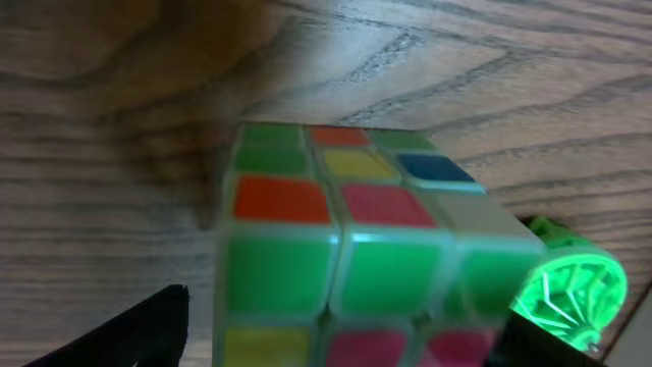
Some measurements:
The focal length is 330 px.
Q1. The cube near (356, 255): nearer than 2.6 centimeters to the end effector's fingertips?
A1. No

